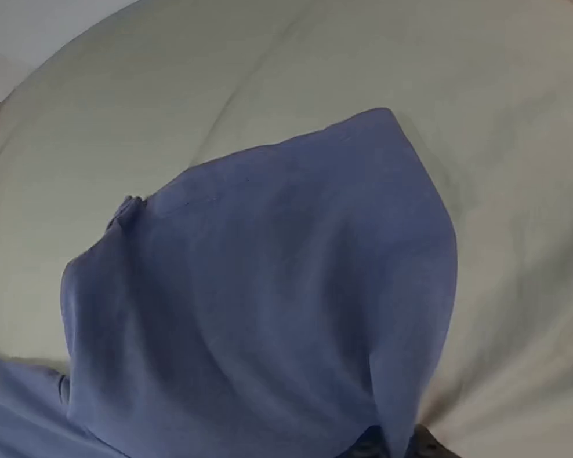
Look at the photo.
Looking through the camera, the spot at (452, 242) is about 0.120 metres away.
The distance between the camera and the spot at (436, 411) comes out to 0.091 metres.
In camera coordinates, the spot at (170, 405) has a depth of 0.121 metres.
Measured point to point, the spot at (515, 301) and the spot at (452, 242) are 0.035 metres apart.
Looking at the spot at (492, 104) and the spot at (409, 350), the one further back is the spot at (492, 104).
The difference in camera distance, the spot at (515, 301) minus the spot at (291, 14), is -0.191 metres.
